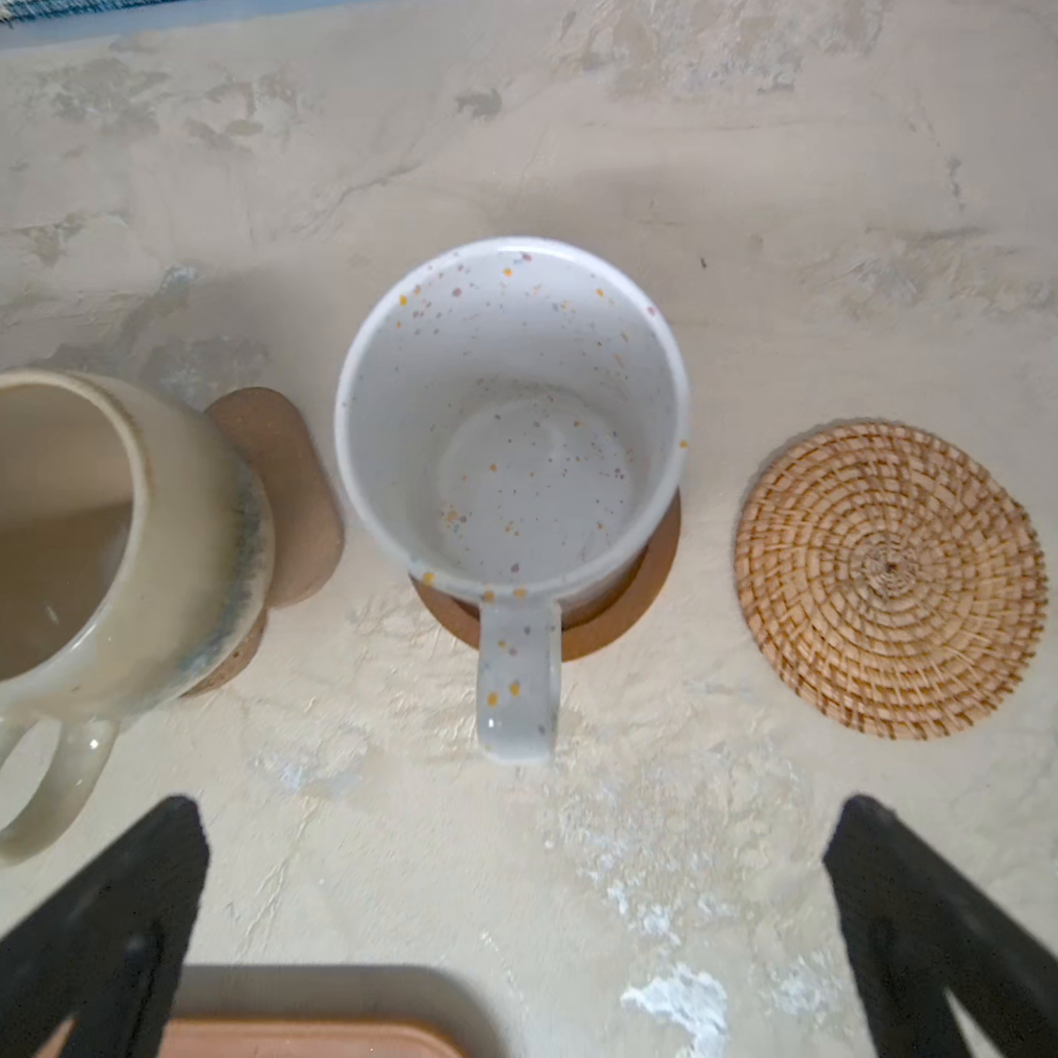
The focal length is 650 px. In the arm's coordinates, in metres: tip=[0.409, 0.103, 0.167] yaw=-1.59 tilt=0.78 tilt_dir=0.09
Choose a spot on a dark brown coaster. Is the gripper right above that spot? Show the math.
Dark brown coaster: at (626, 604)
Going straight down, the gripper lands at: (556, 753)
Offset right in the picture ≈ 0.027 m
Offset up in the picture ≈ 0.049 m
Picture right, in the arm's axes = (cos(yaw), sin(yaw)) = (cos(-1.59), sin(-1.59)) = (-0.019, -1.000)
Picture up, in the arm's axes = (-sin(yaw), cos(yaw)) = (1.000, -0.019)
Move = offset right · picture right + offset up · picture up = 0.027 · (-0.019, -1.000) + 0.049 · (1.000, -0.019) = (0.048, -0.028) m
Goal = tip + move = (0.409, 0.103) + (0.048, -0.028) = (0.457, 0.075) m
Length of the move = √(0.048² + (-0.028)²) = 0.056 m
Lined up (within 0.02 m)? 0.056 ≥ 0.02, so no
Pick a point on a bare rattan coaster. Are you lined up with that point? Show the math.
Bare rattan coaster: at (890, 578)
Going straight down, the gripper lands at: (556, 753)
Offset right in the picture ≈ 0.123 m
Offset up in the picture ≈ 0.056 m
Picture right, in the arm's axes = (cos(yaw), sin(yaw)) = (cos(-1.59), sin(-1.59)) = (-0.019, -1.000)
Picture up, in the arm's axes = (-sin(yaw), cos(yaw)) = (1.000, -0.019)
Move = offset right · picture right + offset up · picture up = 0.123 · (-0.019, -1.000) + 0.056 · (1.000, -0.019) = (0.054, -0.124) m
Goal = tip + move = (0.409, 0.103) + (0.054, -0.124) = (0.463, -0.021) m
Length of the move = √(0.054² + (-0.124)²) = 0.135 m
Lined up (within 0.02 m)? 0.135 ≥ 0.02, so no
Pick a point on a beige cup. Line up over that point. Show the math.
Beige cup: at (46, 523)
Going straight down, the gripper lands at: (556, 753)
Offset right in the picture ≈ -0.176 m
Offset up in the picture ≈ 0.075 m
Picture right, in the arm's axes = (cos(yaw), sin(yaw)) = (cos(-1.59), sin(-1.59)) = (-0.019, -1.000)
Picture up, in the arm's axes = (-sin(yaw), cos(yaw)) = (1.000, -0.019)
Move = offset right · picture right + offset up · picture up = -0.176 · (-0.019, -1.000) + 0.075 · (1.000, -0.019) = (0.078, 0.175) m
Goal = tip + move = (0.409, 0.103) + (0.078, 0.175) = (0.487, 0.278) m
Length of the move = √(0.078² + 0.175²) = 0.192 m
Lined up before the move (within 0.02 m)? 0.192 ≥ 0.02, so no
